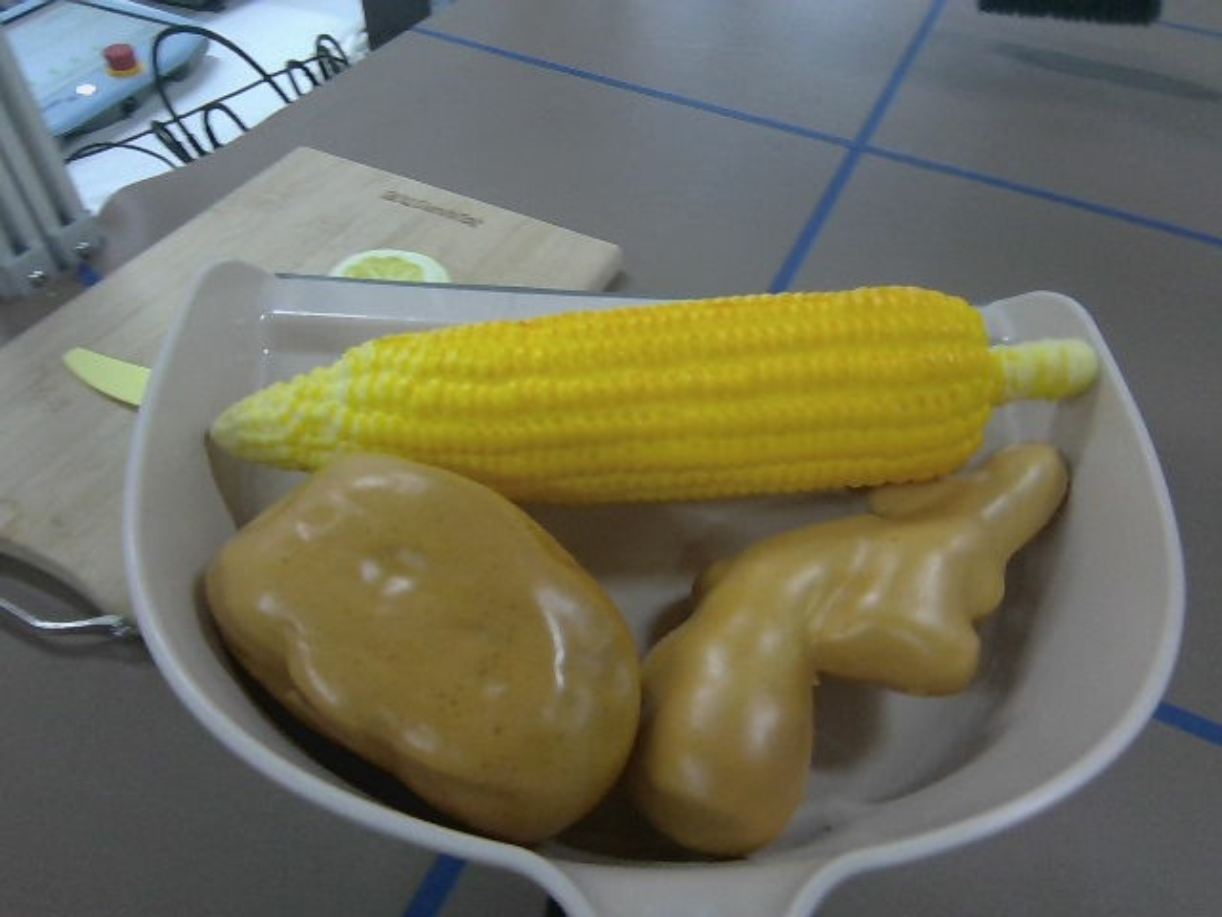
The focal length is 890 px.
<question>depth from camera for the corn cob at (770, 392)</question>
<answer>That's 20.8 centimetres.</answer>
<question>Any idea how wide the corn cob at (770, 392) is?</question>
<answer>4.7 centimetres</answer>
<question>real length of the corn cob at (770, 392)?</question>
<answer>Around 21.8 centimetres, longest side.</answer>
